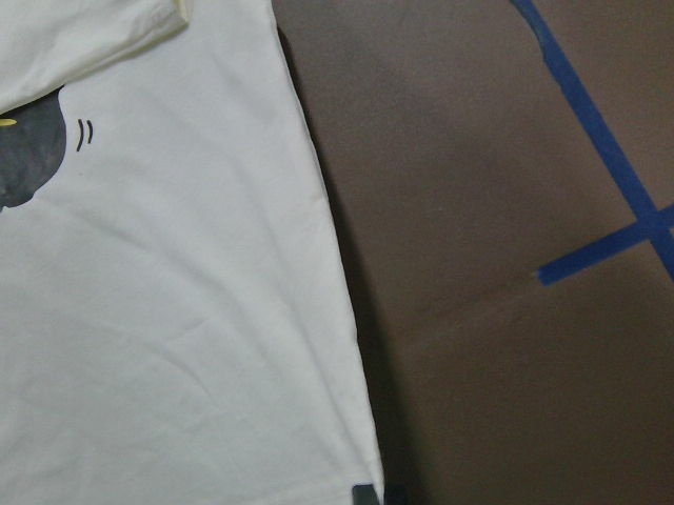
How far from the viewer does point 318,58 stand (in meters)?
0.281

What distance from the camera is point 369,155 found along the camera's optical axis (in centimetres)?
27.2

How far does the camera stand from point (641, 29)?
0.241 metres

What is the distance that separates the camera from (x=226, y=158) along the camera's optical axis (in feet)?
0.954

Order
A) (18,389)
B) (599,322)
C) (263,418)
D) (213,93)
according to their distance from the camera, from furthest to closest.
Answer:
(18,389), (213,93), (263,418), (599,322)

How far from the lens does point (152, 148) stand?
12.04 inches

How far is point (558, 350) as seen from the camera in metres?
0.244

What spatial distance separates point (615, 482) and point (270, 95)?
0.273 metres

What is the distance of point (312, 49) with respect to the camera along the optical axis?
282 millimetres

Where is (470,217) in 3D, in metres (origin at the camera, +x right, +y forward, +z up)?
(0.070, 0.258, 0.018)

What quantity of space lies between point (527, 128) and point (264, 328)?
0.175 metres

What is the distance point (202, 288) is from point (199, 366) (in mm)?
45

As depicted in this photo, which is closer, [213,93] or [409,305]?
[409,305]

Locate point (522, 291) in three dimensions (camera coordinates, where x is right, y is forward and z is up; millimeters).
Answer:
(95, 250, -21)

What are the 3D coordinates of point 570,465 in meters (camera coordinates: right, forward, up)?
(0.115, 0.241, -0.107)

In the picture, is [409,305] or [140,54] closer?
[409,305]

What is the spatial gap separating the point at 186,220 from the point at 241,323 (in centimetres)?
7.3

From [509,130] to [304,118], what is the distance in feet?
0.370

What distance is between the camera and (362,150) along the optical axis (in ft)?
0.895

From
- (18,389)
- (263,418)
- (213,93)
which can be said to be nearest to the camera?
(263,418)

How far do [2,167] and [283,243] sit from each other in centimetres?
21.6

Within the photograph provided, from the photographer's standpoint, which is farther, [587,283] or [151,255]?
[151,255]

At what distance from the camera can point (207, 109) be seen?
297 millimetres
